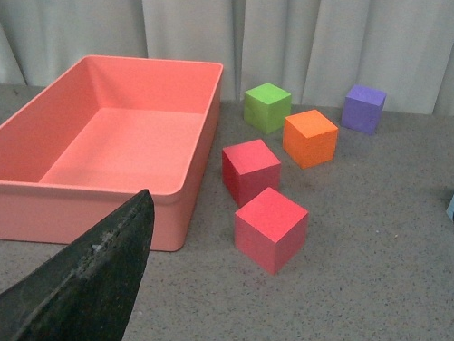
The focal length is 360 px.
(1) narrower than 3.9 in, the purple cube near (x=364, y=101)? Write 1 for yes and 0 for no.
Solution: 1
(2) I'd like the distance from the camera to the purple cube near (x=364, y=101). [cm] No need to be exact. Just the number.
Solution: 63
